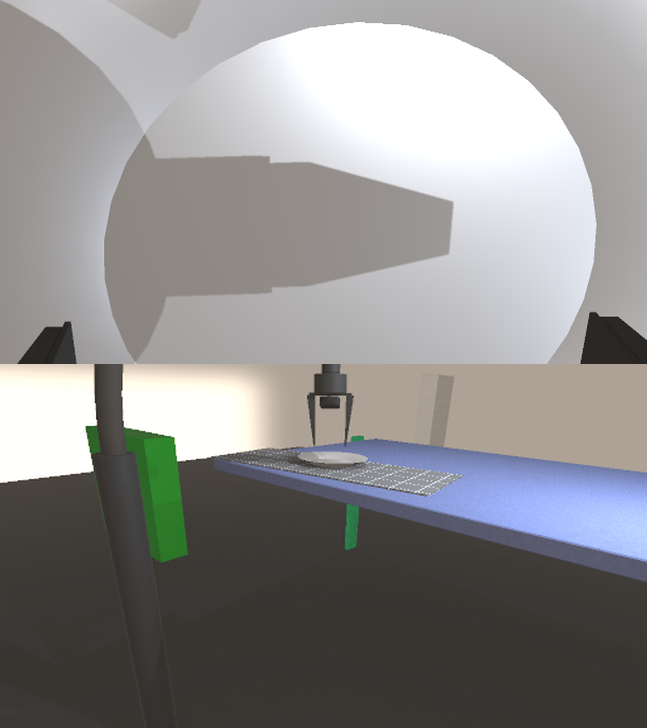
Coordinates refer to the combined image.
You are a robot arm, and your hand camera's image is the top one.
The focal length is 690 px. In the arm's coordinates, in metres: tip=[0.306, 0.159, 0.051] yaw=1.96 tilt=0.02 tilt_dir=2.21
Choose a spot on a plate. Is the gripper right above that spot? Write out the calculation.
Plate: pixel (298, 172)
Spot straight below the gripper: (303, 235)
Gap right in the image ≈ -0.001 m
Gap up in the image ≈ 0.013 m
Image right, in the arm's axes = (cos(yaw), sin(yaw)) = (cos(1.96), sin(1.96)) = (-0.379, 0.925)
Image up, in the arm's axes = (-sin(yaw), cos(yaw)) = (-0.925, -0.379)
Move = gap right × image right + gap up × image up = -0.001 × (-0.379, 0.925) + 0.013 × (-0.925, -0.379) = (-0.012, -0.006) m
New position = tip + move = (0.306, 0.159) + (-0.012, -0.006) = (0.294, 0.153) m
Length of the move = √((-0.012)² + (-0.006)²) = 0.013 m
Lined up (within 0.02 m)? 0.013 < 0.02, so yes
